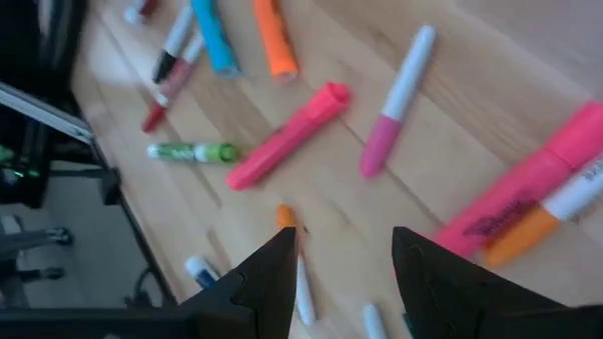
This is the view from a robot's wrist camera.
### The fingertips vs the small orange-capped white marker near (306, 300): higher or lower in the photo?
Higher.

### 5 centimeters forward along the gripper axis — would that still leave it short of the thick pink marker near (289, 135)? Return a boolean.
True

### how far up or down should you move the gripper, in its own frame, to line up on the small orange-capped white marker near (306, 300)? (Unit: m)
Down by 0.106 meters.

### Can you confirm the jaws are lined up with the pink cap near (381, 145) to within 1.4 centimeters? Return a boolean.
False

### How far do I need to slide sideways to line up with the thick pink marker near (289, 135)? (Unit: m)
Left by 0.027 meters.

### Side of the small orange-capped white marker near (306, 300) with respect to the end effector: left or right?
Left.

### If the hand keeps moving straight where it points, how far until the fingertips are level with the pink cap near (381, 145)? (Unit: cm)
8.9 centimeters.

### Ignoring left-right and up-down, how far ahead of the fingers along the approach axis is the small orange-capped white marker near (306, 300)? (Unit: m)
0.093 meters.

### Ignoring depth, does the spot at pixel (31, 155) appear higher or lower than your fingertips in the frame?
Higher.

